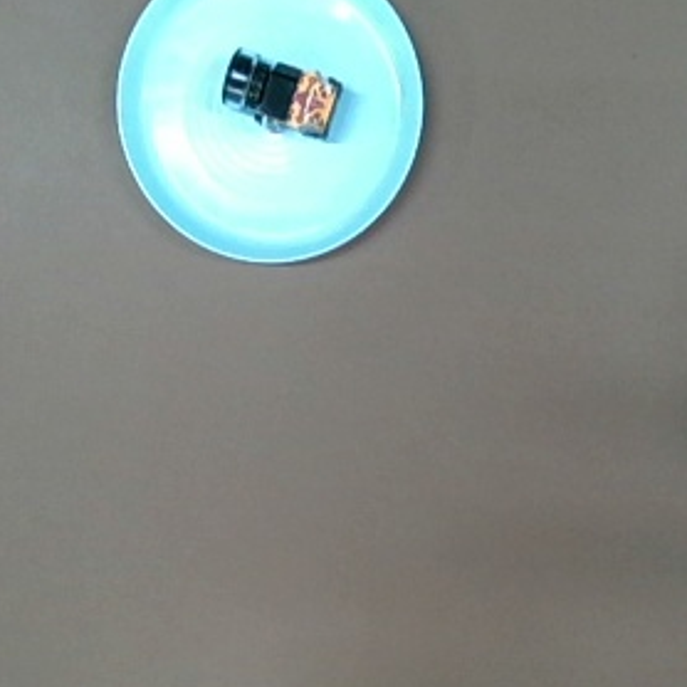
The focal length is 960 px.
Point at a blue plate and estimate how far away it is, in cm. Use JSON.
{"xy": [253, 196], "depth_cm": 59.8}
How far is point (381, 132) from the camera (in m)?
0.584
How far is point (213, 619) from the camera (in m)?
0.656
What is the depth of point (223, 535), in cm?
64.4
